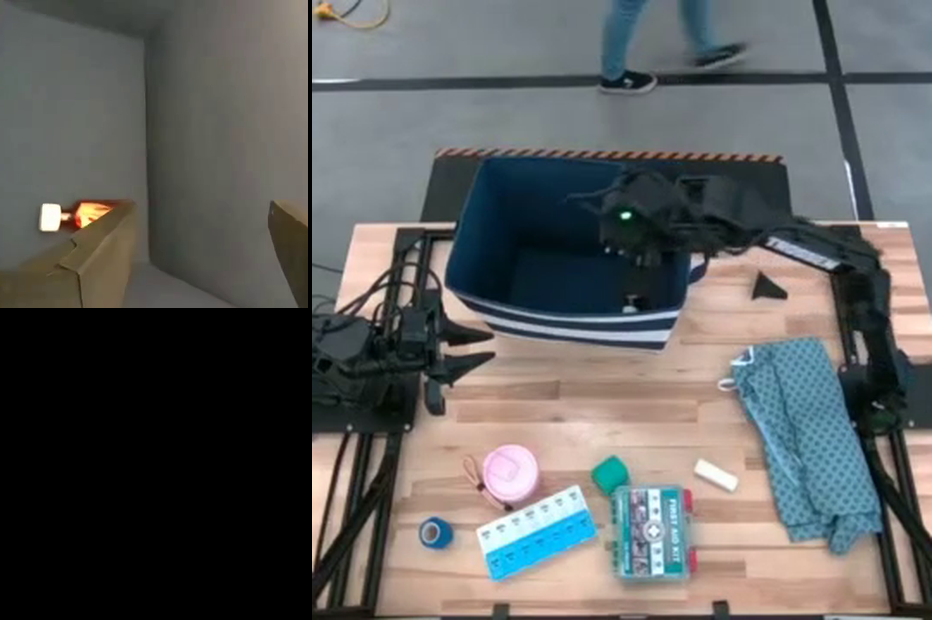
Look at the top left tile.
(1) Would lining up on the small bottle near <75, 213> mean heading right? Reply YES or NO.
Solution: NO.
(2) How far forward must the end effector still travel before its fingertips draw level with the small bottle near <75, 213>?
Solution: 20.7 cm.
